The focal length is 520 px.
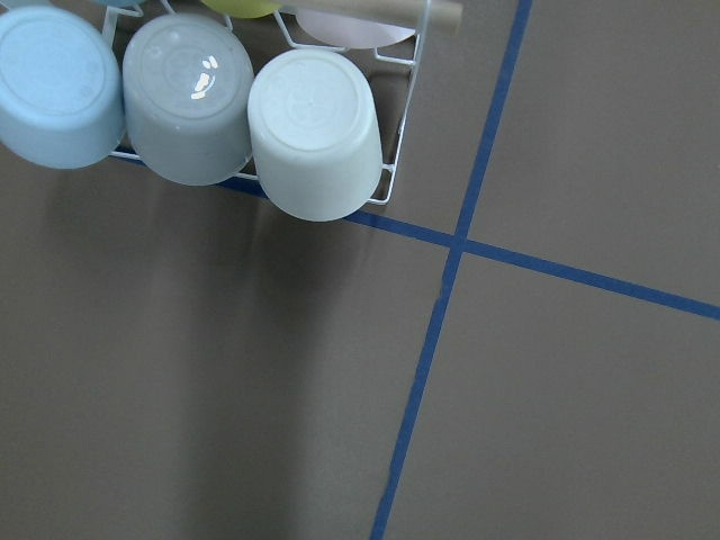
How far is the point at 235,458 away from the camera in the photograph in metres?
0.40

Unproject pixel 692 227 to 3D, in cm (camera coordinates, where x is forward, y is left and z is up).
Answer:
(39.1, -24.9, 3.1)

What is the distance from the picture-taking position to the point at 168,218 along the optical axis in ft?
1.29

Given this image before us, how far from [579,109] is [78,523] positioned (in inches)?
19.56

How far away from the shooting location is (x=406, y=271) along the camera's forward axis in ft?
1.29

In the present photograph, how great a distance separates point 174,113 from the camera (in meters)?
0.23

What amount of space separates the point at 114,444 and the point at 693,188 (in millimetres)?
481

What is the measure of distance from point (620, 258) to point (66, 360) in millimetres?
428

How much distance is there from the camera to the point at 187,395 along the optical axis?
39.8 centimetres

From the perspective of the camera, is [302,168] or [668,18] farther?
[668,18]

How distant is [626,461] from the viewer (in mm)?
395

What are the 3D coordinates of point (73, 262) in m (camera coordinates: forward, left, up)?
(0.396, 0.219, 0.004)

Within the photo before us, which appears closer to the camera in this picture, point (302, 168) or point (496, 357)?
point (302, 168)

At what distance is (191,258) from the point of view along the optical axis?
39.5cm

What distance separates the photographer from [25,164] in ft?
1.29

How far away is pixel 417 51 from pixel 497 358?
0.781 ft

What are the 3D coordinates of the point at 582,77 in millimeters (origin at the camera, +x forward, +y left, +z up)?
(389, -165, 143)

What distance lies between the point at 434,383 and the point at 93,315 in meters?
0.27

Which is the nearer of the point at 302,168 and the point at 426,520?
the point at 302,168

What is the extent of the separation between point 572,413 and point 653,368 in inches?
2.76

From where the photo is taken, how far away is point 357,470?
1.306 ft
